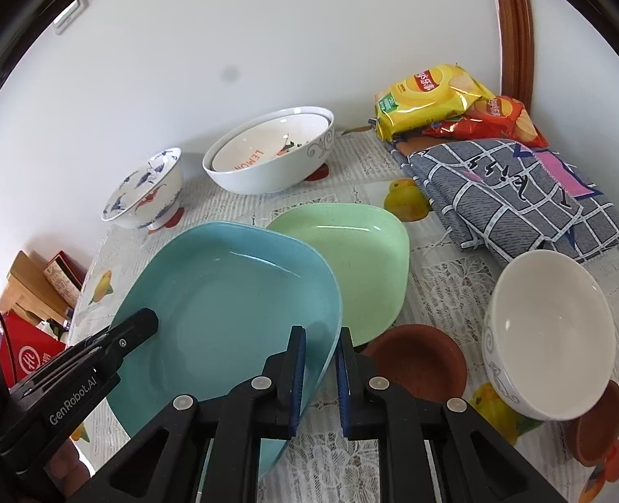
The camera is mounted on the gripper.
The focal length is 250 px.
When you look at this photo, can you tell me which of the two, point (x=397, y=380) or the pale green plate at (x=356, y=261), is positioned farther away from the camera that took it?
the pale green plate at (x=356, y=261)
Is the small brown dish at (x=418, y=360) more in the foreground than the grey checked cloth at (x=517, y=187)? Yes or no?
yes
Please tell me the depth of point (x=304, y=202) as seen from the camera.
299 mm
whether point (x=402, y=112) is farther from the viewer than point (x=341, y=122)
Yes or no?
no
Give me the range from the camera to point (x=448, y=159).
239 mm
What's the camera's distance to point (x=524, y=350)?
137 mm
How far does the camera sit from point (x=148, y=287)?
157 mm
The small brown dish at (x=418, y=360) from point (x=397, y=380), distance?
20 mm
